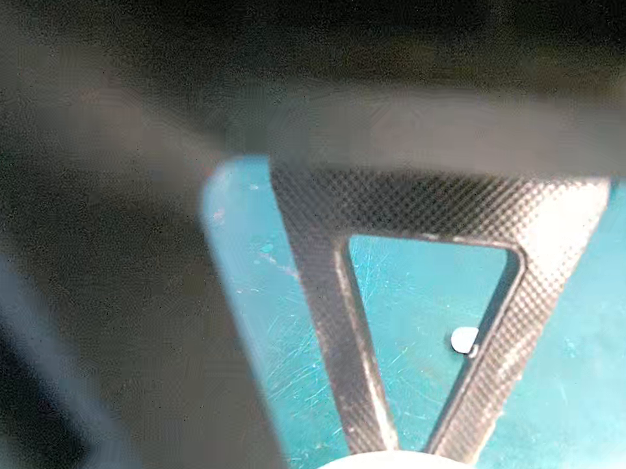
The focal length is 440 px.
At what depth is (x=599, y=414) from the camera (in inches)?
9.08

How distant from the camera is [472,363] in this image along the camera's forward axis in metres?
0.092

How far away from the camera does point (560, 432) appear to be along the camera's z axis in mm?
228

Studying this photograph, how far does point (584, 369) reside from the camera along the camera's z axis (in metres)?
0.250
